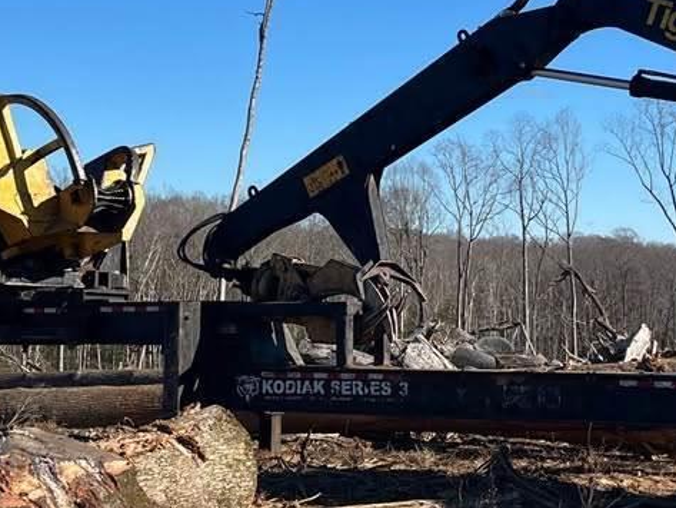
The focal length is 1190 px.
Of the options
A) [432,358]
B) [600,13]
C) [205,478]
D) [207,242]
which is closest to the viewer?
[205,478]

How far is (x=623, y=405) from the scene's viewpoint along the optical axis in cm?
837

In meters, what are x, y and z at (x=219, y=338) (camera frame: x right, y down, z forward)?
(-0.99, 0.70, 9.97)

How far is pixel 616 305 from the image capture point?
60.0m

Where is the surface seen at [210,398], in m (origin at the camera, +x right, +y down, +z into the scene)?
(-1.06, 1.19, 9.92)

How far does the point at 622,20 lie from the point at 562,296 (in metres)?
45.3

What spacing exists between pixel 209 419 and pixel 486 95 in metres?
3.69

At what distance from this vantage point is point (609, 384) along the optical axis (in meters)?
8.41

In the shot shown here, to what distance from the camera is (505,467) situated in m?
9.57

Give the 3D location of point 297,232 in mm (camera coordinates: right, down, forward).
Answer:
(-1792, -964, 53174)

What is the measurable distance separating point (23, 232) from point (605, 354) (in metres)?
7.57

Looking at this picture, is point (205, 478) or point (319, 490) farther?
point (319, 490)

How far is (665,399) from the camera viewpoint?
325 inches

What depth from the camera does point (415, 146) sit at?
10.1m

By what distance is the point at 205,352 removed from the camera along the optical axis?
32.7 feet

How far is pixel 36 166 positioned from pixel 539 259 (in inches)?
1676

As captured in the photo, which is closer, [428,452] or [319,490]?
[319,490]

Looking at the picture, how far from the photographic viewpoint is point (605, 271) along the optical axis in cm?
6946

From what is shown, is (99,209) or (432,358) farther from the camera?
(432,358)

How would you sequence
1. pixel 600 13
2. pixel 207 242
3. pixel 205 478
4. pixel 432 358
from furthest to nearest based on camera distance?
pixel 432 358 > pixel 207 242 > pixel 600 13 > pixel 205 478

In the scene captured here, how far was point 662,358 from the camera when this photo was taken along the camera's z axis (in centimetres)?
1298

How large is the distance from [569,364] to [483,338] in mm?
3078

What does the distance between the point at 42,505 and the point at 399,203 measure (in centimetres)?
4829
